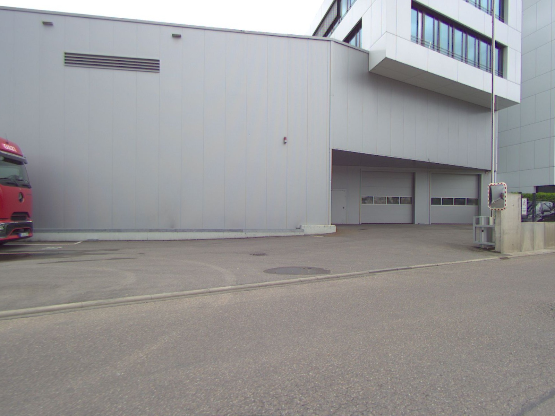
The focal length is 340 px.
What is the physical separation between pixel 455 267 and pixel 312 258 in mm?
3618

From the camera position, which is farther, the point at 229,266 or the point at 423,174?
the point at 423,174

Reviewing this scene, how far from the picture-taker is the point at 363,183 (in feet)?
78.8

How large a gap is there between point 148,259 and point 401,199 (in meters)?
22.0

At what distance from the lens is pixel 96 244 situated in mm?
12026

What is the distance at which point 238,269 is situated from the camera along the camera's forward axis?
7547mm

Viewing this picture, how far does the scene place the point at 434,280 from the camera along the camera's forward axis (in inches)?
287

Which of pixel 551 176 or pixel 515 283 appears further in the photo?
pixel 551 176

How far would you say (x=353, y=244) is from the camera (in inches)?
474

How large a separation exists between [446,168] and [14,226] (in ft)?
83.7

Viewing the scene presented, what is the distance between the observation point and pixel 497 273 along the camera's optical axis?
8244 millimetres

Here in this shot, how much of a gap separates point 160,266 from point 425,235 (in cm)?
1173

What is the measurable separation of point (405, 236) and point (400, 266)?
6274 mm

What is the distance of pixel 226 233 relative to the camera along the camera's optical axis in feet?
50.4

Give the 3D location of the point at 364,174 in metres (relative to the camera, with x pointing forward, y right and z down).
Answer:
(24.03, 5.96, -2.20)

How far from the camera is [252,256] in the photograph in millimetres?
9568

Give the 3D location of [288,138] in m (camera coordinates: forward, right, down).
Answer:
(16.58, 0.49, -3.21)

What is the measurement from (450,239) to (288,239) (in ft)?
21.6

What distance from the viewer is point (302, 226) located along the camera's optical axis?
16.6 m

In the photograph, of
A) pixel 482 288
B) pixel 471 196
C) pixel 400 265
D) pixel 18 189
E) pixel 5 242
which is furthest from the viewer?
pixel 471 196

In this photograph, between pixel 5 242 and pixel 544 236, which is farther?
pixel 544 236

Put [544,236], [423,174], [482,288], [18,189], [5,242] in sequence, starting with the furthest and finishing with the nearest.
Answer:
[423,174]
[544,236]
[5,242]
[18,189]
[482,288]

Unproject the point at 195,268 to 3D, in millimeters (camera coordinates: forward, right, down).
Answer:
(7583, -1843, 1306)
